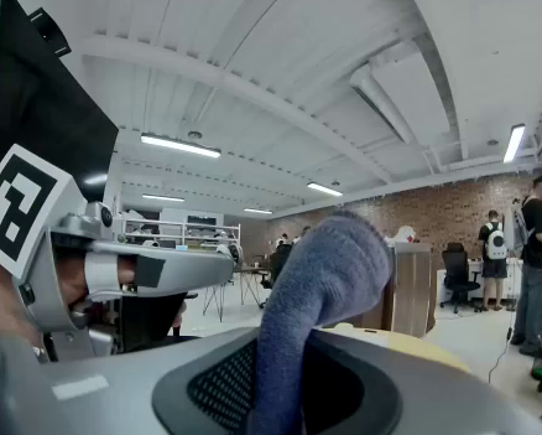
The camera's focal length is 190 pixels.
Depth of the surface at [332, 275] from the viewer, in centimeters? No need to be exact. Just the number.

8

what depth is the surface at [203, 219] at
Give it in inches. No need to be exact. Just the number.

207

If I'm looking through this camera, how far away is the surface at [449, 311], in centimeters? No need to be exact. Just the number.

191

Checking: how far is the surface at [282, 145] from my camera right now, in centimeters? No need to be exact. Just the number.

325

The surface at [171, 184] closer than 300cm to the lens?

No

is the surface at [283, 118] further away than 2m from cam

Yes

